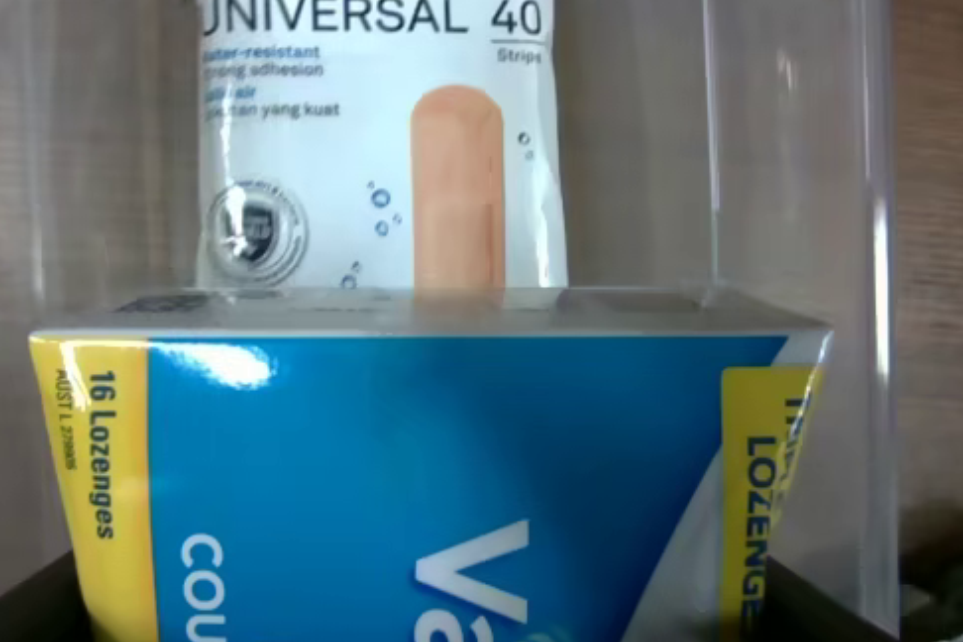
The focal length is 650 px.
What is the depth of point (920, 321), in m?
0.21
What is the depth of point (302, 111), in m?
0.13
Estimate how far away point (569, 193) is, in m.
0.19
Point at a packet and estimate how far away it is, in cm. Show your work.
Position in the image: (389, 476)
Edge pixels: (60, 476), (791, 476)
Apparent span = 791 - 60 = 731 px
True span ≈ 7.3 cm
Depth = focal length × true span / apparent span = 650 × 7.3 / 731 = 6.5 cm
